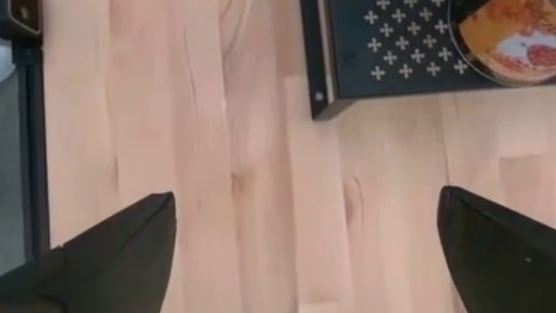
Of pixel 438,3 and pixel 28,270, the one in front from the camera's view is pixel 28,270.
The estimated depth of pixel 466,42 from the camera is 24.5 centimetres.
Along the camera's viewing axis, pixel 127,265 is 7.7 centimetres out.
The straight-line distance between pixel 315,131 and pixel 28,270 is 33.0 centimetres.
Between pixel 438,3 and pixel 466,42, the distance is 3.1 centimetres.
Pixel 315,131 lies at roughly 38.7 centimetres from the camera.
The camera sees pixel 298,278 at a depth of 38.2 centimetres.
